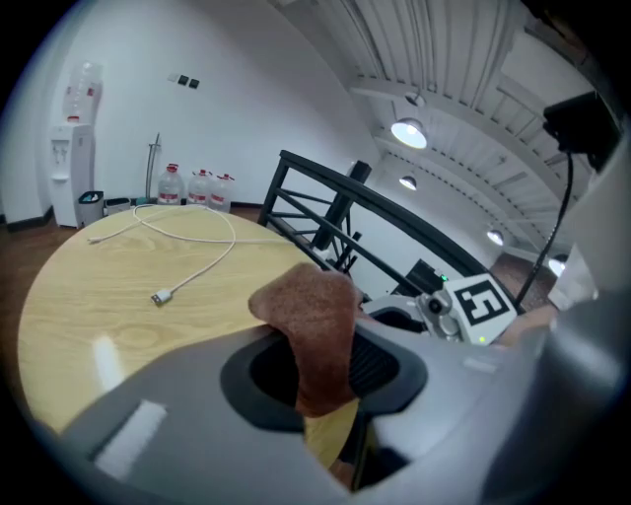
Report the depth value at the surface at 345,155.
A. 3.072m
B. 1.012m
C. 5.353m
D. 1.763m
A.
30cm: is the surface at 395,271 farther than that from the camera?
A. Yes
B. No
A.
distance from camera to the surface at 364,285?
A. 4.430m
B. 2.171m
A.
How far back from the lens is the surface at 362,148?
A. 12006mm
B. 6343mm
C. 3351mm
C.
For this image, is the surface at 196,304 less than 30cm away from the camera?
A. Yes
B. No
A.
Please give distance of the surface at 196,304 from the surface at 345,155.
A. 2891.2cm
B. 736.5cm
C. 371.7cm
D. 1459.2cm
C.
